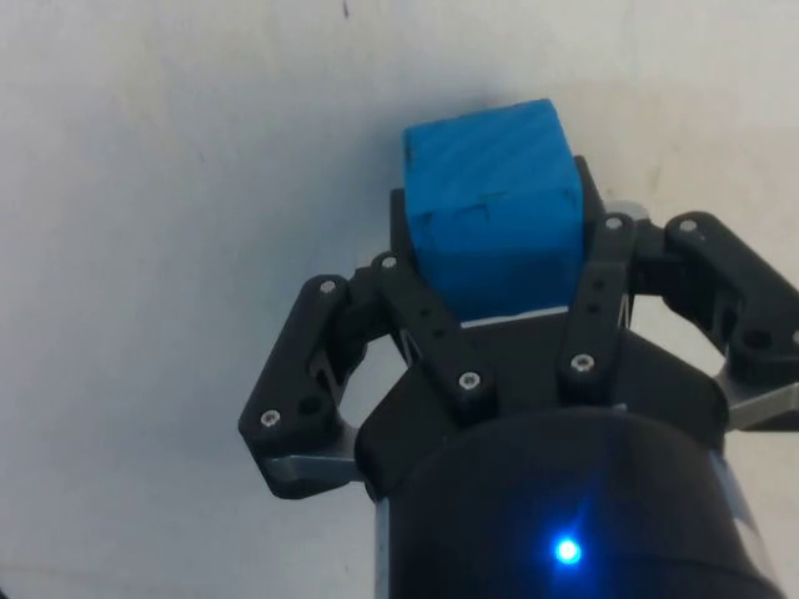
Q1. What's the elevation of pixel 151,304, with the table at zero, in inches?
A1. 0.0 inches.

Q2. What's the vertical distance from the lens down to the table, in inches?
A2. 10.1 inches.

